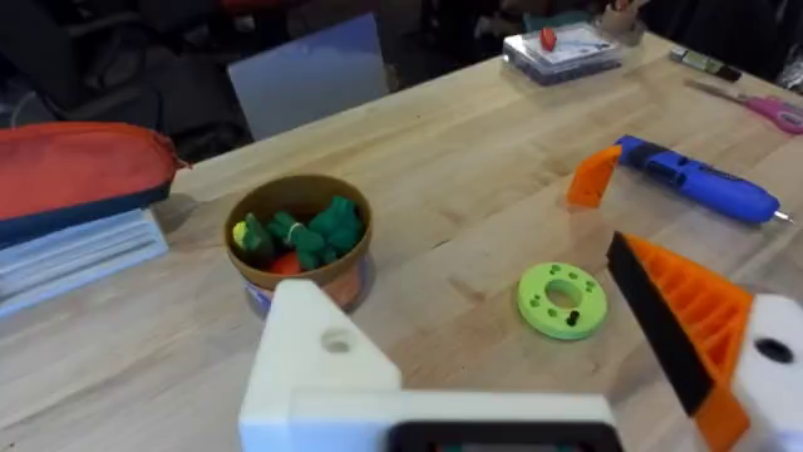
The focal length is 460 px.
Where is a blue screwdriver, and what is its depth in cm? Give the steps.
Location: (720, 190)
Edges: (696, 200), (710, 166)
Apparent size = sqrt((710 - 696)^2 + (200 - 166)^2) = 37 px
Actual size ≈ 4.5 cm
Depth = focal length * actual size / apparent size = 460 * 4.5 / 37 = 55.9 cm
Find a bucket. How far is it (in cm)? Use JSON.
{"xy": [299, 195], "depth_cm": 48.8}
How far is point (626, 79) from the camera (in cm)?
83.0
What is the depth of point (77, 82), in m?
1.370
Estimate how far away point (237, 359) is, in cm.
43.9
